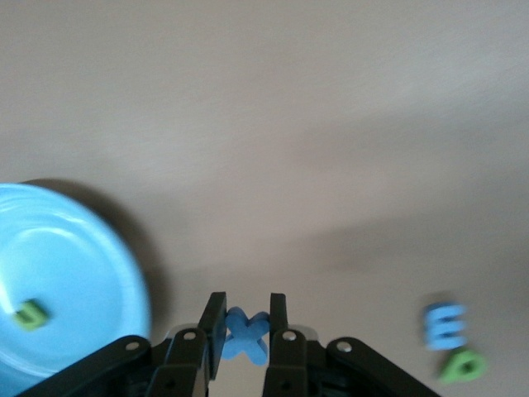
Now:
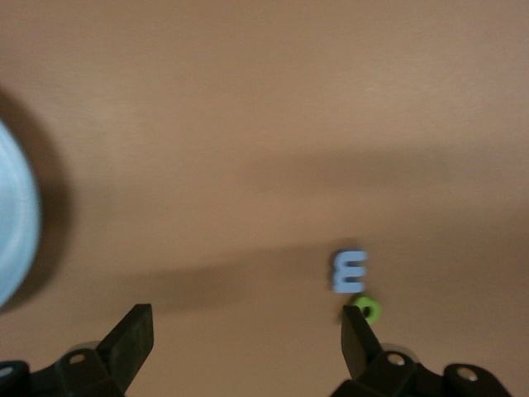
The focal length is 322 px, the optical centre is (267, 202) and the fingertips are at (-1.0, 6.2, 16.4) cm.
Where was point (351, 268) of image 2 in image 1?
[446, 324]
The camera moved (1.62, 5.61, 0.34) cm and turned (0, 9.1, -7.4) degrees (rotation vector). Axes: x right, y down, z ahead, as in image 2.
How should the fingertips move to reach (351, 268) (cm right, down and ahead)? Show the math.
In image 1: (446, 324)
Lens distortion: small
Without the rotation = (446, 324) rotated by (0, -9.1, 7.4) degrees = (369, 333)
Disparity in y = 333 - 268 = 65 px
Pixels from centre = 333 - 202 = 131 px
Depth = (focal length × move down - pixels from centre × move ahead) / disparity = (322 × 5.61 - 131 × 0.34) / 65 = (1806.42 - 44.54) / 65 = 1761.88 / 65 = 27.1 cm
Right of the camera ≈ 7.2 cm
Down from the camera ≈ 5.7 cm
From the fingertips = (right, down, depth) - fingertips = (7.2, 5.7, 27.1) - (-1.0, 6.2, 16.4) = (8.2, -0.5, 10.7) cm
If I closed now, would that point be between the fingertips? no
